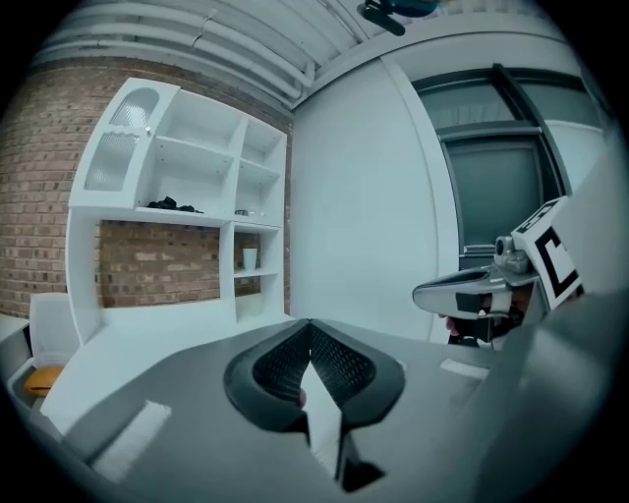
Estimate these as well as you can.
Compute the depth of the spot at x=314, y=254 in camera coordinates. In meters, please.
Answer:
That's 1.120 meters.
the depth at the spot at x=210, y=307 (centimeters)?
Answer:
71.8 centimeters from the camera.
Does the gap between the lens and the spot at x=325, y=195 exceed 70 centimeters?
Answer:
yep
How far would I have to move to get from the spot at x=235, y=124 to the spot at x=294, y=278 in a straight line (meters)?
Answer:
About 1.215 meters apart.
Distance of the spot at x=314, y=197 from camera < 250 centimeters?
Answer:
yep
